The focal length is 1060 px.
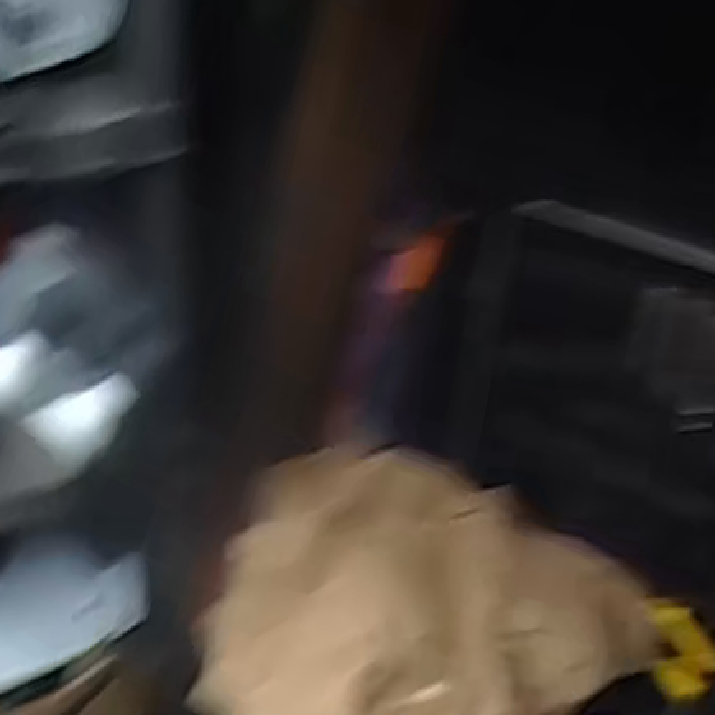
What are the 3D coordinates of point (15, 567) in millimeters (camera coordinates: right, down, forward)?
(-404, 249, 1244)

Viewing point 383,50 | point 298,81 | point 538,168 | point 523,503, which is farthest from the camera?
point 523,503

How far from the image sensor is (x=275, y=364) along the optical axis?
1303mm

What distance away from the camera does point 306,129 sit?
1.029 m

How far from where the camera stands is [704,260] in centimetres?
111.6

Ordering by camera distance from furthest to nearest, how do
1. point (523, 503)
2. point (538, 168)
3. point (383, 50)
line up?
point (523, 503) > point (538, 168) > point (383, 50)

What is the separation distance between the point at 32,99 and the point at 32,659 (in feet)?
2.216

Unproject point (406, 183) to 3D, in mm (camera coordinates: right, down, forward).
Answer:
(51, -180, 1096)

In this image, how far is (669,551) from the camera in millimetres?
1227

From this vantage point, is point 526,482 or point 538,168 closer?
point 538,168

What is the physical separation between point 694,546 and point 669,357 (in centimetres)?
21.9

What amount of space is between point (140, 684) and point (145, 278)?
1.654 feet

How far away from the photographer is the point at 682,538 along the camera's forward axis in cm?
122.3

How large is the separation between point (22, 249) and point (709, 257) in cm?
70.7

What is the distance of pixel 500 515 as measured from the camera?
122.1cm

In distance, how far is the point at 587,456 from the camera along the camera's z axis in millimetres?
1270

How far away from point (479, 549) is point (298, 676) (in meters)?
0.290

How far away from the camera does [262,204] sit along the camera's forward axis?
3.738 ft

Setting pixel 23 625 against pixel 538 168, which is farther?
pixel 23 625

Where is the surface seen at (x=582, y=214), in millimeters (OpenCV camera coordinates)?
(241, -154, 1152)

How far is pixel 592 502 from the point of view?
125.8cm

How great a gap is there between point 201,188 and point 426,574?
0.468m

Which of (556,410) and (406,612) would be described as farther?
(556,410)
